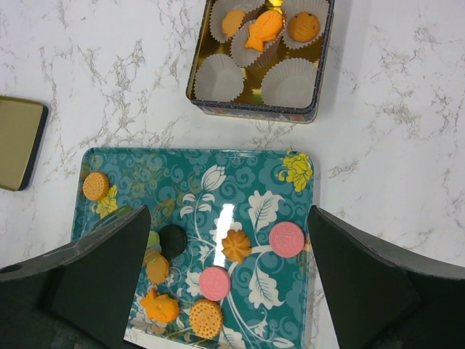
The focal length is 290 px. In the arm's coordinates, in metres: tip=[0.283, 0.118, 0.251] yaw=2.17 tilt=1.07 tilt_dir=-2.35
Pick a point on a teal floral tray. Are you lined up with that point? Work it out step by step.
Teal floral tray: at (211, 193)
Going straight down, the gripper lands at: (288, 220)
Gap right in the image: about -0.108 m
Gap up in the image: about 0.040 m
Image right, in the arm's axes = (cos(yaw), sin(yaw)) = (cos(2.17), sin(2.17)) = (-0.564, 0.826)
Image up, in the arm's axes = (-sin(yaw), cos(yaw)) = (-0.826, -0.564)
Move = gap right * image right + gap up * image up = -0.108 * (-0.564, 0.826) + 0.040 * (-0.826, -0.564) = (0.028, -0.112) m
New position = tip + move = (0.283, 0.118) + (0.028, -0.112) = (0.311, 0.006) m
Length of the move = sqrt(0.028^2 + (-0.112)^2) = 0.115 m
Lined up (within 0.02 m)? 0.115 >= 0.02, so no
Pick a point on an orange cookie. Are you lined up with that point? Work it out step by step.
Orange cookie: at (96, 185)
Going straight down, the gripper lands at: (288, 220)
Gap right in the image: about -0.306 m
Gap up in the image: about 0.059 m
Image right, in the arm's axes = (cos(yaw), sin(yaw)) = (cos(2.17), sin(2.17)) = (-0.564, 0.826)
Image up, in the arm's axes = (-sin(yaw), cos(yaw)) = (-0.826, -0.564)
Move = gap right * image right + gap up * image up = -0.306 * (-0.564, 0.826) + 0.059 * (-0.826, -0.564) = (0.124, -0.286) m
New position = tip + move = (0.283, 0.118) + (0.124, -0.286) = (0.407, -0.168) m
Length of the move = sqrt(0.124^2 + (-0.286)^2) = 0.312 m
Lined up (within 0.02 m)? 0.312 >= 0.02, so no
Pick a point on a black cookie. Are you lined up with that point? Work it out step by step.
Black cookie: at (173, 240)
Going straight down, the gripper lands at: (288, 220)
Gap right in the image: about -0.161 m
Gap up in the image: about -0.026 m
Image right, in the arm's axes = (cos(yaw), sin(yaw)) = (cos(2.17), sin(2.17)) = (-0.564, 0.826)
Image up, in the arm's axes = (-sin(yaw), cos(yaw)) = (-0.826, -0.564)
Move = gap right * image right + gap up * image up = -0.161 * (-0.564, 0.826) + (-0.026) * (-0.826, -0.564) = (0.112, -0.118) m
New position = tip + move = (0.283, 0.118) + (0.112, -0.118) = (0.395, 0.000) m
Length of the move = sqrt(0.112^2 + (-0.118)^2) = 0.163 m
Lined up (within 0.02 m)? 0.163 >= 0.02, so no
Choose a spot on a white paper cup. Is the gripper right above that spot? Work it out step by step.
White paper cup: at (219, 83)
Going straight down, the gripper lands at: (288, 220)
Gap right in the image: about -0.093 m
Gap up in the image: about 0.201 m
Image right, in the arm's axes = (cos(yaw), sin(yaw)) = (cos(2.17), sin(2.17)) = (-0.564, 0.826)
Image up, in the arm's axes = (-sin(yaw), cos(yaw)) = (-0.826, -0.564)
Move = gap right * image right + gap up * image up = -0.093 * (-0.564, 0.826) + 0.201 * (-0.826, -0.564) = (-0.114, -0.190) m
New position = tip + move = (0.283, 0.118) + (-0.114, -0.190) = (0.169, -0.072) m
Length of the move = sqrt((-0.114)^2 + (-0.190)^2) = 0.222 m
Lined up (within 0.02 m)? 0.222 >= 0.02, so no
